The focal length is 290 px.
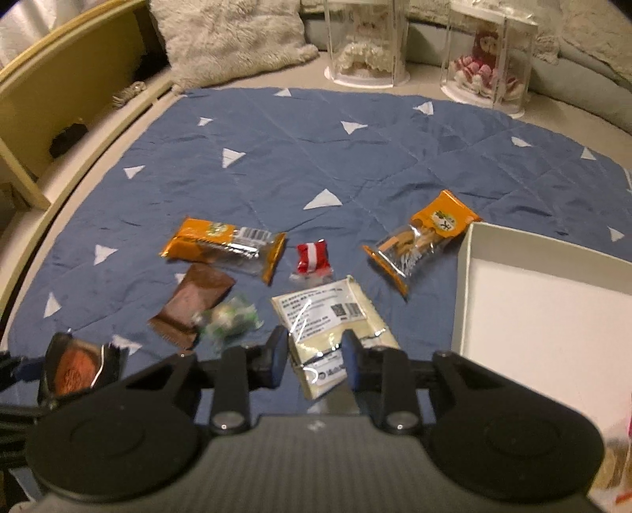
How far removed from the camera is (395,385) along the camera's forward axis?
71 millimetres

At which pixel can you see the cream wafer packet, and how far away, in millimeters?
(332, 332), 142 millimeters

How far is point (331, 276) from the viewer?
0.288 m

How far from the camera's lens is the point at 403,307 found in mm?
263

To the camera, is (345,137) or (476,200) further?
(345,137)

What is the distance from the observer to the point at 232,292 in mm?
290

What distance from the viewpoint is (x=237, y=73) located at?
0.554 m

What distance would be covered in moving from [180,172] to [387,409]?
0.432 m

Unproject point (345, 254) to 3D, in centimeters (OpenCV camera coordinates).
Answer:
(2.9, -1.4, 30.4)

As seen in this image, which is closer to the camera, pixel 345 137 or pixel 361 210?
pixel 361 210

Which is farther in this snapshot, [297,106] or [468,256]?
[297,106]

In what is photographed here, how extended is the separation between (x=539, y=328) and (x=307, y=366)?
0.243 metres

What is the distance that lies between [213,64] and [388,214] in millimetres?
540

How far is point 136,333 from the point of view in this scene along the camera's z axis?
261 mm

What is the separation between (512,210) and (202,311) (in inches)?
14.57

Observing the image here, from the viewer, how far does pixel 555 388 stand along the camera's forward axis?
191mm

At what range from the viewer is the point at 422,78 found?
545mm

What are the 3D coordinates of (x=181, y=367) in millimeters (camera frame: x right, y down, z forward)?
(-40, 29, 78)
